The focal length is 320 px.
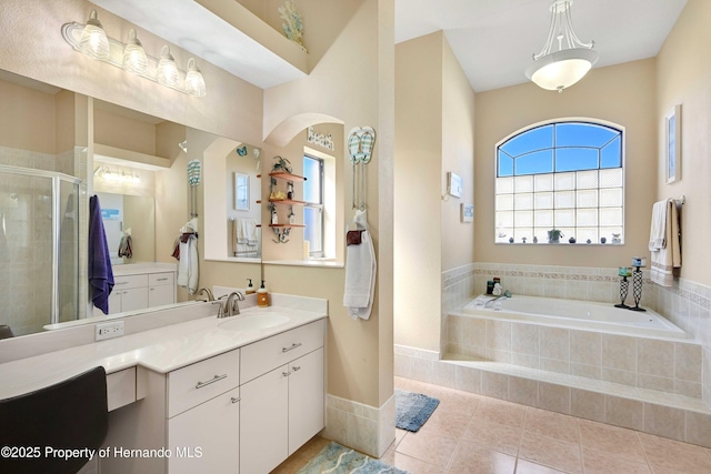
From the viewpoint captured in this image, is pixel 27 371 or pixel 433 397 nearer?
pixel 27 371

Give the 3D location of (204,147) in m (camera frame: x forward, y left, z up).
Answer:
(2.13, 1.01, 0.60)

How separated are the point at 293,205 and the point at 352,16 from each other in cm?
153

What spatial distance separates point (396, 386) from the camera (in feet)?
9.82

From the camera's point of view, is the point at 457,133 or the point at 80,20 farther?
the point at 457,133

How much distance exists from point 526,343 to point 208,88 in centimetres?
332

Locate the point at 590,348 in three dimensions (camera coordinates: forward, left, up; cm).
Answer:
(268, -198, -93)

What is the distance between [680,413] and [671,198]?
1898 millimetres

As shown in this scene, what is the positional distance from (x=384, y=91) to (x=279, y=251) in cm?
152

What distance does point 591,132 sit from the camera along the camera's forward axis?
12.6 feet

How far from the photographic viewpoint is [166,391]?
1302 millimetres

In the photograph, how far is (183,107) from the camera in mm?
2008

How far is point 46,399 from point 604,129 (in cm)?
514

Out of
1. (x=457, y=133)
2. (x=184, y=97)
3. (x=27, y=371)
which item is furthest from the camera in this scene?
(x=457, y=133)

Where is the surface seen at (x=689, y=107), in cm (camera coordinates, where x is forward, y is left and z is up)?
(261, -273, 106)

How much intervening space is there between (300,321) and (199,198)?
41.5 inches

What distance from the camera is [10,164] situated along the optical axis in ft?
4.45

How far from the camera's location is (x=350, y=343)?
2146mm

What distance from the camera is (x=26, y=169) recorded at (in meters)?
1.40

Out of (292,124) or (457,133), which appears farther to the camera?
(457,133)

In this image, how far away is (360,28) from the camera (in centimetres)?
211

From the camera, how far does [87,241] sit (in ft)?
5.20

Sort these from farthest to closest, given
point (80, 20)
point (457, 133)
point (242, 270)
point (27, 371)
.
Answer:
point (457, 133) > point (242, 270) > point (80, 20) > point (27, 371)
